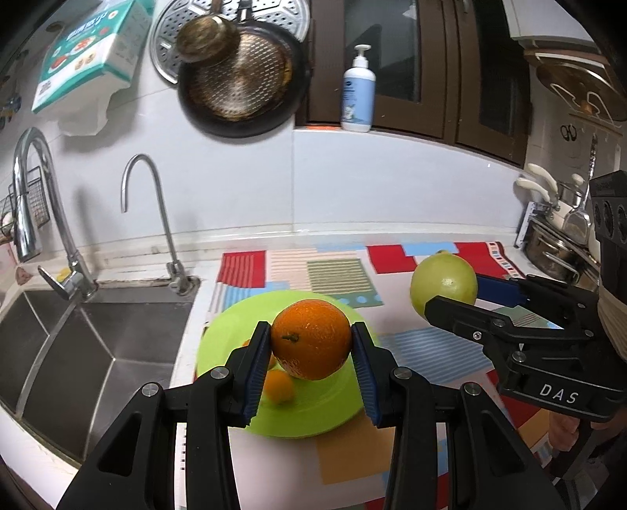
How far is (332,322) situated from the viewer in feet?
0.35

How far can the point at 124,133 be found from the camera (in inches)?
12.18

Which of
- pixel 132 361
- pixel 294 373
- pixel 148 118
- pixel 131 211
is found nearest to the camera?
pixel 294 373

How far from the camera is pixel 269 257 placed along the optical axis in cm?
46.2

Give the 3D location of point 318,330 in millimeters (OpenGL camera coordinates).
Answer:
(3, -28, -103)

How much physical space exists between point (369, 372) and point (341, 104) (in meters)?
0.50

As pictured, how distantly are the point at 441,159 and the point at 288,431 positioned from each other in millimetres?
556

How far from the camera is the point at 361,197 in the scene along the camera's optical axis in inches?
18.46

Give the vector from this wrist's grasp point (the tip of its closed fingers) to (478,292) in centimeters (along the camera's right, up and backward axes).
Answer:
(12.7, 1.6, -1.9)

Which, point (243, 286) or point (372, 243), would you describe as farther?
point (372, 243)

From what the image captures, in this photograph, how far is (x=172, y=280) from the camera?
36.8 cm

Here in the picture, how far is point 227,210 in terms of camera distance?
0.44 meters

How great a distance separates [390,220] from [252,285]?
32.2 centimetres

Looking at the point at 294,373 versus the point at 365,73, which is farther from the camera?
the point at 365,73

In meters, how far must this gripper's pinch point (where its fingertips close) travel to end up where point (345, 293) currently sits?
0.27

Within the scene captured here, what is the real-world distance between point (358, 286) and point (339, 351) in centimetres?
31.3

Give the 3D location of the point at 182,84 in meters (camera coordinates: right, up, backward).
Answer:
(-0.211, 0.298, -0.267)

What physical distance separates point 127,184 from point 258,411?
28.7 cm

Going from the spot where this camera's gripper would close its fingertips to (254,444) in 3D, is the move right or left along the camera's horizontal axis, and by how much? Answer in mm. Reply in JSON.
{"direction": "left", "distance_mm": 54}

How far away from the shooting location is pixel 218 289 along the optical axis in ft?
1.21

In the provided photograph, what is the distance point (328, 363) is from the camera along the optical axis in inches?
4.02

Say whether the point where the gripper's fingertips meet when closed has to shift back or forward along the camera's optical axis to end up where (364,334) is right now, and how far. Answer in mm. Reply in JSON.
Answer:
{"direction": "back", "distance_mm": 24}

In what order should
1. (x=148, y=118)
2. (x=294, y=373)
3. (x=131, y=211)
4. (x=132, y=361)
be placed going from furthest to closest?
(x=131, y=211)
(x=148, y=118)
(x=132, y=361)
(x=294, y=373)

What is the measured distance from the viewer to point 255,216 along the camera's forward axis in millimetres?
459

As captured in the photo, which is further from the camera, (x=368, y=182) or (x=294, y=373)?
(x=368, y=182)

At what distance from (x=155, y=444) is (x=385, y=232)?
51.7cm

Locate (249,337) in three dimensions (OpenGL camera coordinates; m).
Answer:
(-0.081, -0.094, -0.303)
